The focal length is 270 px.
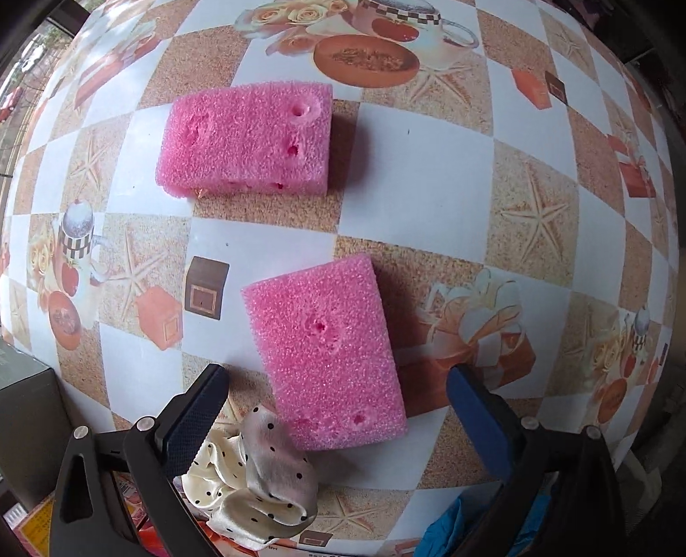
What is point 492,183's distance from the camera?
104mm

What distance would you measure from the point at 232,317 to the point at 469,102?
15.3 cm

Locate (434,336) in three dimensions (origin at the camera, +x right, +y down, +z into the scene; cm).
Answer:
(3.9, 2.4, 10.8)

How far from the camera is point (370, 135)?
10.3 cm

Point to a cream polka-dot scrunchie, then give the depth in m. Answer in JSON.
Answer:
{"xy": [251, 477], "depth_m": 0.073}

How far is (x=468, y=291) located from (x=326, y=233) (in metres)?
0.066

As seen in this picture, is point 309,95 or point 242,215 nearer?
point 309,95

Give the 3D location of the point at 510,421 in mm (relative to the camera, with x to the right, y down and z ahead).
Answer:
(53, 44, 63)

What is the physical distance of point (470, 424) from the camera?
8.0 centimetres

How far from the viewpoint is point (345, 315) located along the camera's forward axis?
85 mm

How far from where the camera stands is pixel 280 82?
0.268 feet

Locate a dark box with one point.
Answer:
(26, 407)

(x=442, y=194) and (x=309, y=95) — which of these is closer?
(x=309, y=95)

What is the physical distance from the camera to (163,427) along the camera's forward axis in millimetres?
59

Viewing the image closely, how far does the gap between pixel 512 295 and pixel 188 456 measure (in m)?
0.149

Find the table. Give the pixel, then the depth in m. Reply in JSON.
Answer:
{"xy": [431, 176], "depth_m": 0.104}

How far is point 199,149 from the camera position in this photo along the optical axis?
82mm

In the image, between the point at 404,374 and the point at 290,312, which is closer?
the point at 290,312

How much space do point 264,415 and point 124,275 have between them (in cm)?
10.0

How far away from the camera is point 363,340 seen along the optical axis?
0.085 meters
